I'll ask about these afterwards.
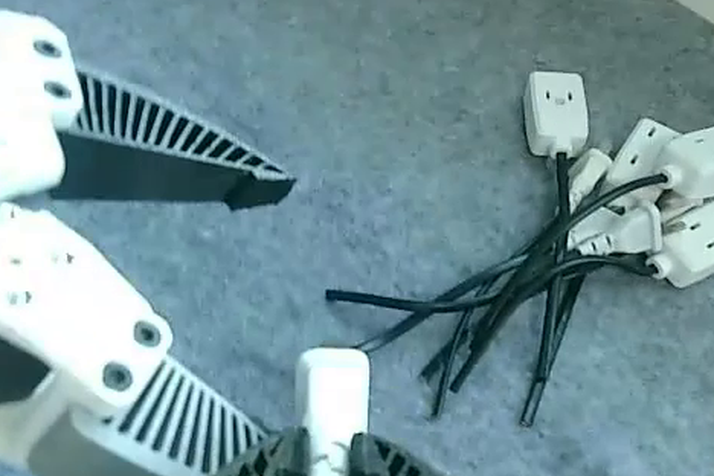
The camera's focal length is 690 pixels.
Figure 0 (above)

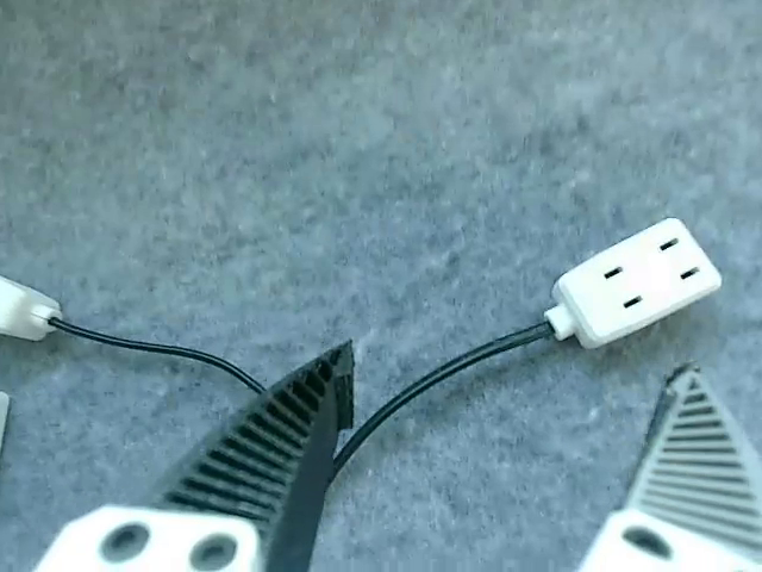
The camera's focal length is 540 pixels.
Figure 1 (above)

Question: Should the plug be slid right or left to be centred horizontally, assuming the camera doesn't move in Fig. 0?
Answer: Left

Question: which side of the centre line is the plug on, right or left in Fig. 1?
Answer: Right

